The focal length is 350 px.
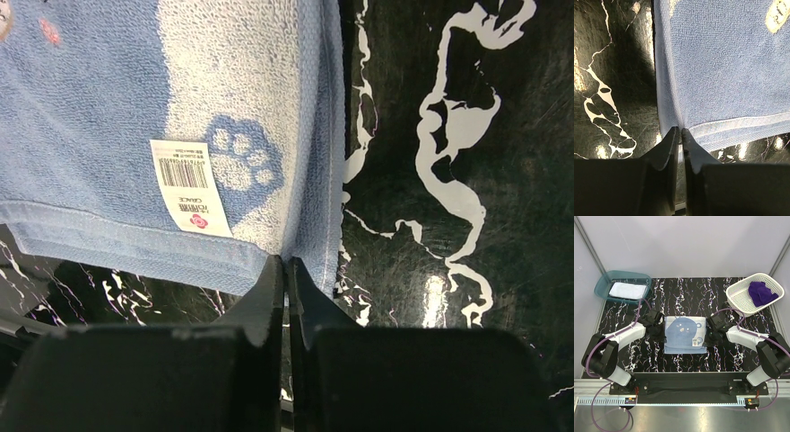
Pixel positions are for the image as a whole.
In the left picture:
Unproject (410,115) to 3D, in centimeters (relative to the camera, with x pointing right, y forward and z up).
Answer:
(4.0, 11.7, 3.5)

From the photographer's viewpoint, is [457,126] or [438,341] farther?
[457,126]

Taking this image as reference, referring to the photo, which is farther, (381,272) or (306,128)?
(381,272)

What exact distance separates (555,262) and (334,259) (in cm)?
8.3

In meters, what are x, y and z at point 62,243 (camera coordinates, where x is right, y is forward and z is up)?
(-0.149, 0.227, -0.015)

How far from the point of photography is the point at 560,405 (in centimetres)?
16.1

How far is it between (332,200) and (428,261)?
0.05 metres

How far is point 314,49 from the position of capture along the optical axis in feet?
0.36

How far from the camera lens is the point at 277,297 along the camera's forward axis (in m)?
0.10

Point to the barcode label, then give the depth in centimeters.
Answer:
[187,187], 16.1 centimeters

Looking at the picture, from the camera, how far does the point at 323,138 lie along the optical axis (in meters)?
0.13

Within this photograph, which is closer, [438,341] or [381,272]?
[438,341]

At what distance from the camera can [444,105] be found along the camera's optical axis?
11.2cm

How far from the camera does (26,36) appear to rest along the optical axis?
0.15 m

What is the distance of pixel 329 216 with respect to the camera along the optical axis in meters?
0.15

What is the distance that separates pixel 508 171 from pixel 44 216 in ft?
0.82

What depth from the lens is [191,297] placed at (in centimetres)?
22.4

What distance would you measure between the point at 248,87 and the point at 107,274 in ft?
0.62
